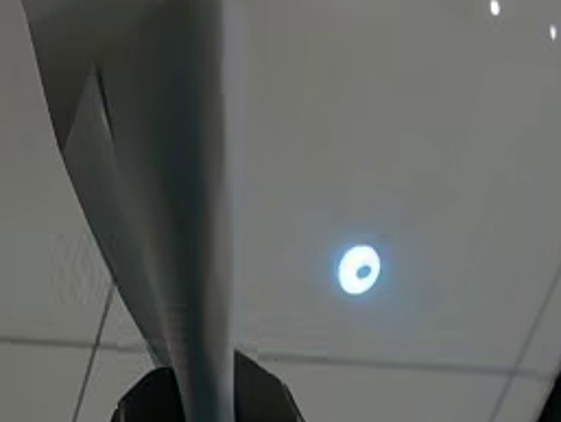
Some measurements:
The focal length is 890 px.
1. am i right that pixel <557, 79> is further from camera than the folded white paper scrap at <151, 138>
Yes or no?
yes
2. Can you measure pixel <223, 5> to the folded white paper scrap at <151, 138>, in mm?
15
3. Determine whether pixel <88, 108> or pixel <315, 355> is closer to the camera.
pixel <88, 108>
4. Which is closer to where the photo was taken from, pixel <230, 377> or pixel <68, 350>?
pixel <230, 377>
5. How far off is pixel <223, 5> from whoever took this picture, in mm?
88
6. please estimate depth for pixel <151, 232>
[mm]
87
